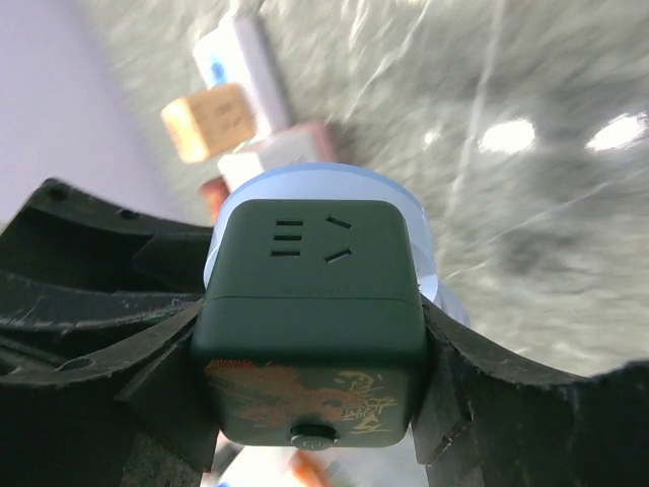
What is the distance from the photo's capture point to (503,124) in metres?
0.24

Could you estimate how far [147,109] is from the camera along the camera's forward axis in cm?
67.4

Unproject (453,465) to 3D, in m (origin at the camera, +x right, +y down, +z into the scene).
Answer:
(0.025, 0.045, 0.080)

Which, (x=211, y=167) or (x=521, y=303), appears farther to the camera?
(x=211, y=167)

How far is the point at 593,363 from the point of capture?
27.9 cm

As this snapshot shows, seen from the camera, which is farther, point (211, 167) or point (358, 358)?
point (211, 167)

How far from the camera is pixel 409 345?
87 mm

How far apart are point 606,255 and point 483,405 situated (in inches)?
8.72

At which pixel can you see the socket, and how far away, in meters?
(309, 294), 0.096 meters

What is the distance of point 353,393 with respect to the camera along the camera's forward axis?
0.305 ft

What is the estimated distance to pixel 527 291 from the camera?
29.0 cm

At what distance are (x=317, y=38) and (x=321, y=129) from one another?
0.07 metres

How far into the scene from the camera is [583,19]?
0.19 meters

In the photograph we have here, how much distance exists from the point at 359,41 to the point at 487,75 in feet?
0.33

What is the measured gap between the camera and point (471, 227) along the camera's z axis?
0.979 ft

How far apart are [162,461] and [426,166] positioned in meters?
0.26

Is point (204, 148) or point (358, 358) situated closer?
point (358, 358)

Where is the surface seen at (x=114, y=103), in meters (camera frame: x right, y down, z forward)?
(-0.416, -0.262, 0.752)
